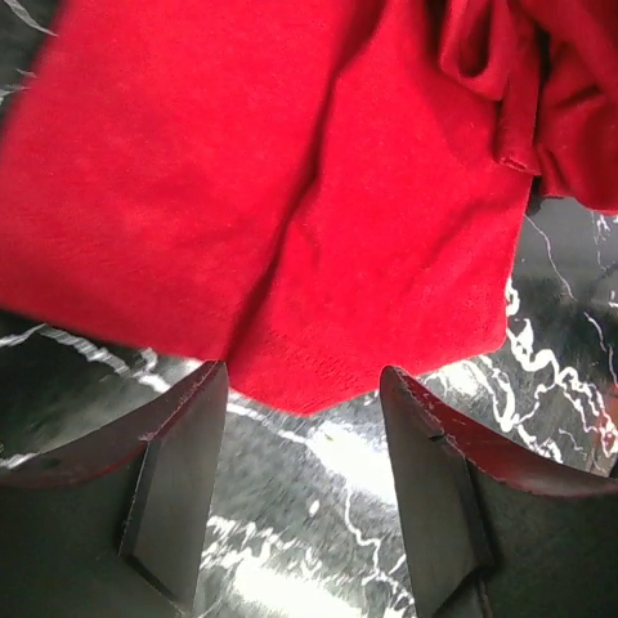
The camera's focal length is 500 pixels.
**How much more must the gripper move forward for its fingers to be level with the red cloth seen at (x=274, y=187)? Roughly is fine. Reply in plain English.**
Depth-wise, along the approach, the red cloth seen at (x=274, y=187) lies in front of the fingers by 3 in.

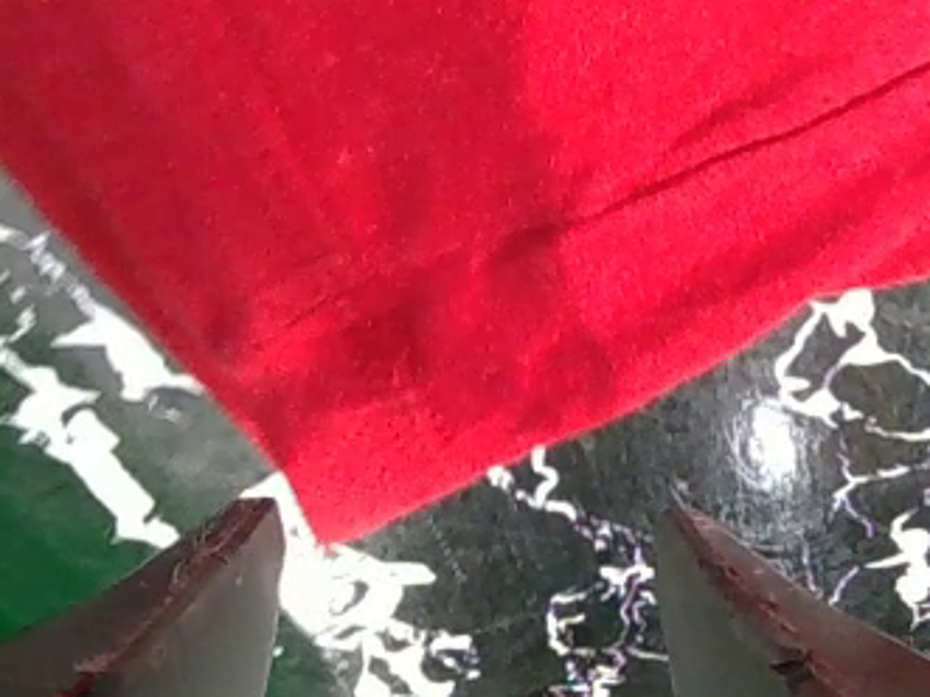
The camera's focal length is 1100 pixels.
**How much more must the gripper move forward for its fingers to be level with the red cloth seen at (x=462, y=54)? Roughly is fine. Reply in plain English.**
Depth-wise, along the approach, the red cloth seen at (x=462, y=54) lies in front of the fingers by 1 in.

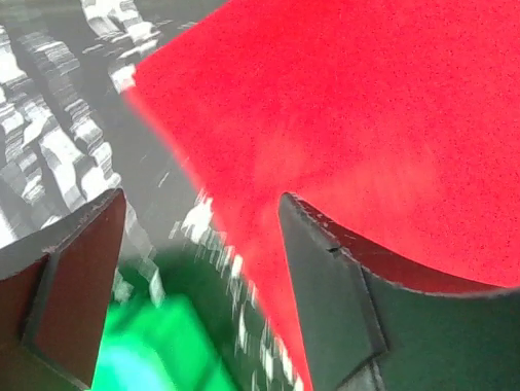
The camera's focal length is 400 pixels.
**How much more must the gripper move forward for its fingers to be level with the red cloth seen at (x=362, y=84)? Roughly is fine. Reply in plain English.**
Depth-wise, along the approach, the red cloth seen at (x=362, y=84) lies in front of the fingers by 3 in.

